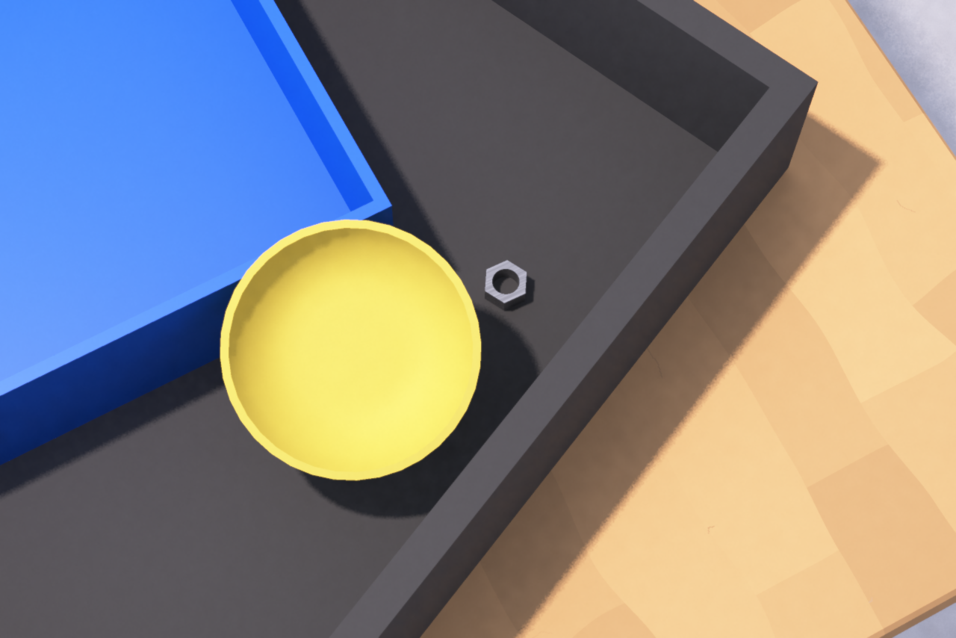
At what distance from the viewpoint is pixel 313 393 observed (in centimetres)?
75.8

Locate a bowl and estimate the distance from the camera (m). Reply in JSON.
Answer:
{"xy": [350, 350], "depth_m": 0.758}

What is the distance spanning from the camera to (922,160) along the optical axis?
835mm

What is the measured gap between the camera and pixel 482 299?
2.651ft

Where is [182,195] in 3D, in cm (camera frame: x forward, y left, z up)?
(82.0, 12.0, 5.0)

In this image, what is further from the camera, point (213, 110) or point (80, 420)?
point (213, 110)

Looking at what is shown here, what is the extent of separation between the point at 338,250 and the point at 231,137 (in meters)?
0.107

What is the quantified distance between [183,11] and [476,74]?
127 millimetres

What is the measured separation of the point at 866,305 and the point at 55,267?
1.069ft

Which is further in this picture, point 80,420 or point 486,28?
point 486,28

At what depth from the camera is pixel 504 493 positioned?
725 mm

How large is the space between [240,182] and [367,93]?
0.218ft

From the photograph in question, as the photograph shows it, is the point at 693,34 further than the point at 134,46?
No

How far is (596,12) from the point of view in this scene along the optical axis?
805 mm

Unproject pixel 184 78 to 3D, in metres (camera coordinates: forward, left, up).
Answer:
(0.840, 0.122, 0.100)

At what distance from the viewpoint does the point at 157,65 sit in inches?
33.14

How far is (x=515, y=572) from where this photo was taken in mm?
770

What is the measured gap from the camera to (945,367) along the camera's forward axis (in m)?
0.802
